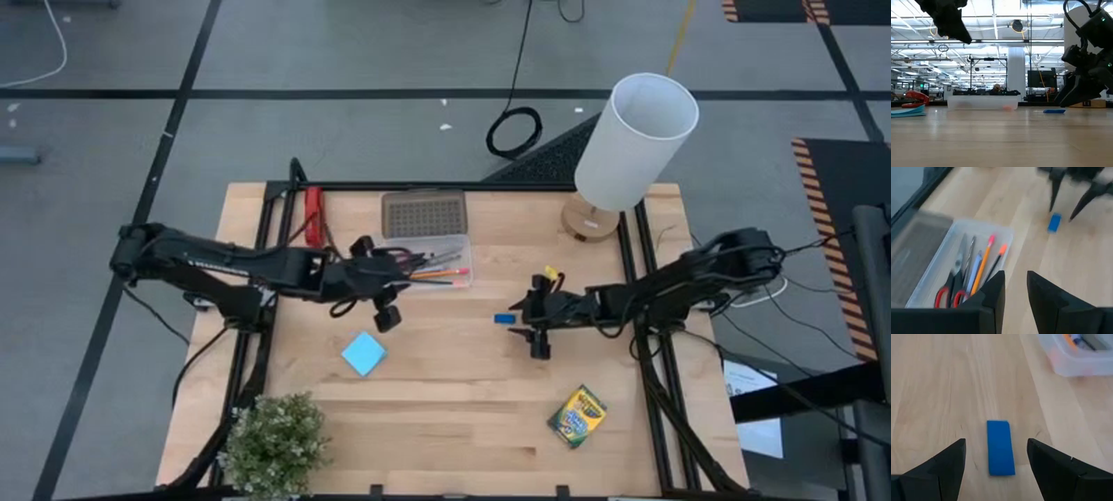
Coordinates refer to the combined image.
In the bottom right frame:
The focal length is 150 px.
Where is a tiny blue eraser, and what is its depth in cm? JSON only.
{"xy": [1000, 447], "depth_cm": 12.6}
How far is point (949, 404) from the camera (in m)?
0.146
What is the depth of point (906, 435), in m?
0.126
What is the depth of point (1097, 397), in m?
0.173
